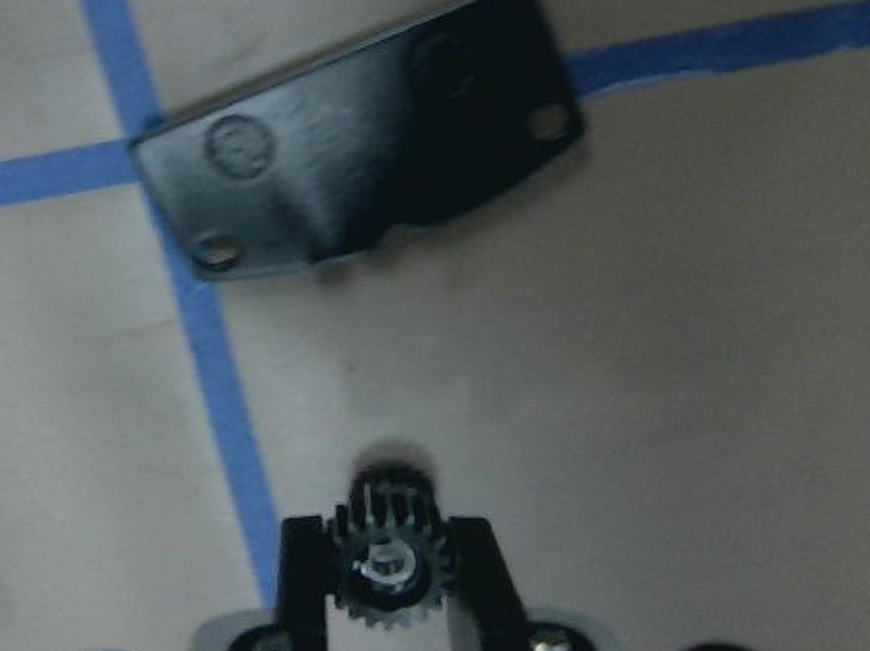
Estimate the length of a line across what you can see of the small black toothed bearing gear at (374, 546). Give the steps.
Physical size ~ 1.9 cm
Opposite edges: (335, 551), (448, 539)
Size in the image = sqrt((448 - 335)**2 + (551 - 539)**2) = 114 px
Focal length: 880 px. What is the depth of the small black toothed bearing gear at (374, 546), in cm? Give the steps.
Distance = focal length * physical size / size in the image = 880 * 1.9 / 114 = 14.7 cm
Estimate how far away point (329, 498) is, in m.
0.219
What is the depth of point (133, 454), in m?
0.217
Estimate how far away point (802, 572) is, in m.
0.221
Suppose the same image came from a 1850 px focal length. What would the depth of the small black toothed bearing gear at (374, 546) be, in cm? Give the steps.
Distance = focal length * physical size / size in the image = 1850 * 1.9 / 114 = 30.8 cm
